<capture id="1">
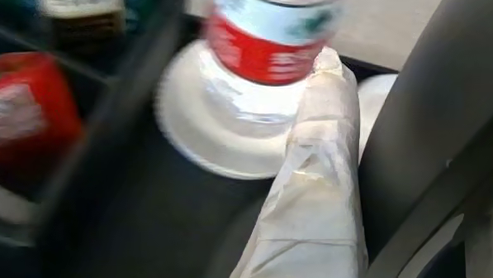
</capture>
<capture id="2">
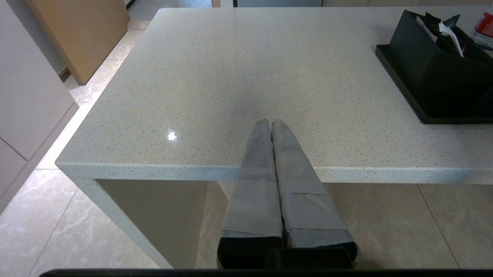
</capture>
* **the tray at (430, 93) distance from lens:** 43 cm
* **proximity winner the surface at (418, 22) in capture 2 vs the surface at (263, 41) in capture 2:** the surface at (418, 22) in capture 2
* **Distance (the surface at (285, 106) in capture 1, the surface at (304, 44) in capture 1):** 5 cm
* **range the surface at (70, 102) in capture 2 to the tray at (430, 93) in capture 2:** 197 cm
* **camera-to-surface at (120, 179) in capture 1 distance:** 30 cm
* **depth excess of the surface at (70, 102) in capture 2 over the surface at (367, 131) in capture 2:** 128 cm
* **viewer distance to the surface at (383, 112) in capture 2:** 42 cm
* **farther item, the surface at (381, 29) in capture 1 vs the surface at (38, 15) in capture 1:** the surface at (381, 29) in capture 1
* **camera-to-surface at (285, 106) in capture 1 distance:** 29 cm
